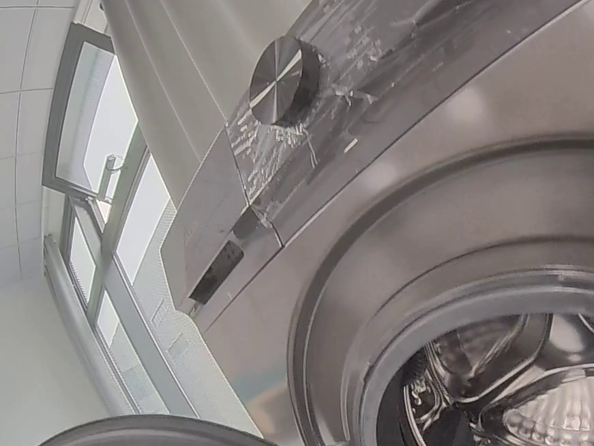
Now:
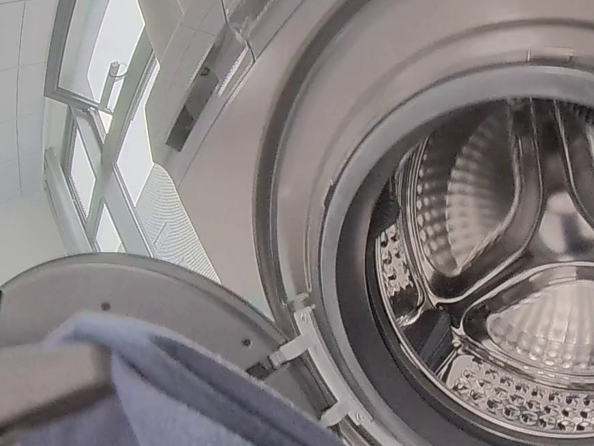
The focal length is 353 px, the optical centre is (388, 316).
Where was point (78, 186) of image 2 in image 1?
[78, 272]
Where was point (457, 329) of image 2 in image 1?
[476, 425]
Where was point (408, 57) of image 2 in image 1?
[437, 263]
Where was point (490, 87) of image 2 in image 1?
[519, 304]
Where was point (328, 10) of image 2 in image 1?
[354, 211]
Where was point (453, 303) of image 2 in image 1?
[470, 402]
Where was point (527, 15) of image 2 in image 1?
[552, 233]
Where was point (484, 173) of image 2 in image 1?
hidden
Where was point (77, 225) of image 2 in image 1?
[78, 309]
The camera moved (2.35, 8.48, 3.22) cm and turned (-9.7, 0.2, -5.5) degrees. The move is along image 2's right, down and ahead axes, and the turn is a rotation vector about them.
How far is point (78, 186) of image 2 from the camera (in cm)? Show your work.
In image 1: (78, 272)
Lens distortion: too large to triangulate
Estimated depth: about 261.5 cm
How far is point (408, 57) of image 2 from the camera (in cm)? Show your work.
In image 1: (437, 263)
Lens distortion: too large to triangulate
Estimated depth: about 17.8 cm
